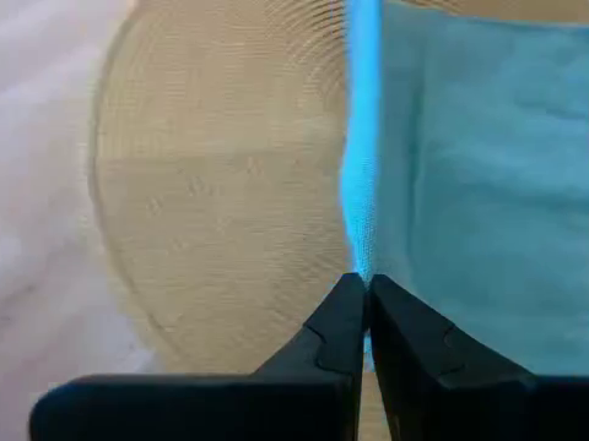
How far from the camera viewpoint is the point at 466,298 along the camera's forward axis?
209 mm

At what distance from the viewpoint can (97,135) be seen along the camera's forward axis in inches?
9.32

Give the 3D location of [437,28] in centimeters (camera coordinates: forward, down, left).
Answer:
(25.6, -12.7, -9.5)

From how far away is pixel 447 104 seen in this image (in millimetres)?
241

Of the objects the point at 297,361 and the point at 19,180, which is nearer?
the point at 297,361

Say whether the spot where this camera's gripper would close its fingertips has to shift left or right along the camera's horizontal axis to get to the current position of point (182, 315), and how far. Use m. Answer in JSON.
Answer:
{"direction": "left", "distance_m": 0.076}

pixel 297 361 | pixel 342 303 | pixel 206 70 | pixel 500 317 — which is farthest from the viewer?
pixel 206 70

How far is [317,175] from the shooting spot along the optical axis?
230mm

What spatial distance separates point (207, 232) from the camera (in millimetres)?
220

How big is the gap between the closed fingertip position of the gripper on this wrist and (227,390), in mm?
78

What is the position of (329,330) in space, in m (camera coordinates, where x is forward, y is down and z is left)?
(0.071, 0.020, -0.006)

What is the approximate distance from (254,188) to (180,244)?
5.0 centimetres

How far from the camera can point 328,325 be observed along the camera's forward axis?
7.3 cm

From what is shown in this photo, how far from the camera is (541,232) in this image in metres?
0.219

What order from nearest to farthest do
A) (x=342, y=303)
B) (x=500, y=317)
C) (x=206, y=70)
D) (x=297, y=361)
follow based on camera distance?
1. (x=297, y=361)
2. (x=342, y=303)
3. (x=500, y=317)
4. (x=206, y=70)

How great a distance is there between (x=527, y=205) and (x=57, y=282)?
0.858 feet

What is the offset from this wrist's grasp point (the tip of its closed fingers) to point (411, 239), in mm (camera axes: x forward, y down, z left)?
(110, -9, -47)

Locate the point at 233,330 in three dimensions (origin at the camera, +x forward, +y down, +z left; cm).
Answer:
(20.5, 5.6, 3.1)

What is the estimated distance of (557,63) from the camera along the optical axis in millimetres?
252

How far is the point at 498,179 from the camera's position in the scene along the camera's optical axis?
0.226m

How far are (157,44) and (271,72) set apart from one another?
73 mm

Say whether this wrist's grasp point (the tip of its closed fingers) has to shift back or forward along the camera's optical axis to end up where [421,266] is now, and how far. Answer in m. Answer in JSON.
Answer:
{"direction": "forward", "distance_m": 0.106}

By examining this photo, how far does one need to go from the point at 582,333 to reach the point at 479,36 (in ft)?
0.644

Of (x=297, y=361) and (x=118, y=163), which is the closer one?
(x=297, y=361)

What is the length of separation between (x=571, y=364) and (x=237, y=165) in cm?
21.3

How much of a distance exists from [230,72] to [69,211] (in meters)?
0.122
